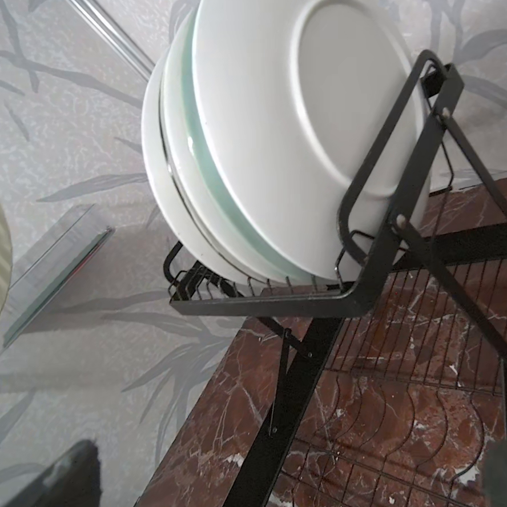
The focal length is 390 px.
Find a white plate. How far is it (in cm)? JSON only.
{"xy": [299, 55], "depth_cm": 19.6}
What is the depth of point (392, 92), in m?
0.246
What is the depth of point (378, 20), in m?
0.245
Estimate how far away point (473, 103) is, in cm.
53.4
